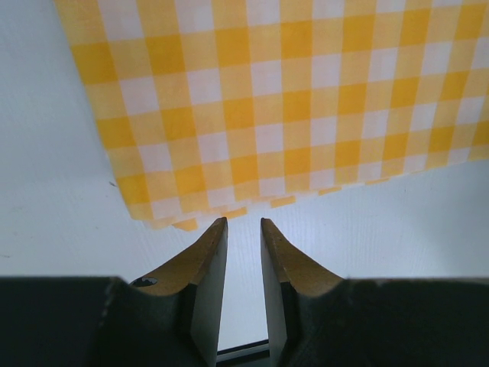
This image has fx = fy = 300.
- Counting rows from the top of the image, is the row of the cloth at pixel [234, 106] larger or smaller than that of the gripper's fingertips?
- smaller
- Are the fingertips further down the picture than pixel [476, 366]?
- no
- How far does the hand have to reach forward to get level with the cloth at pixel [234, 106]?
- 13.1 centimeters
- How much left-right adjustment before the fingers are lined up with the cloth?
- 0.5 centimeters to the left
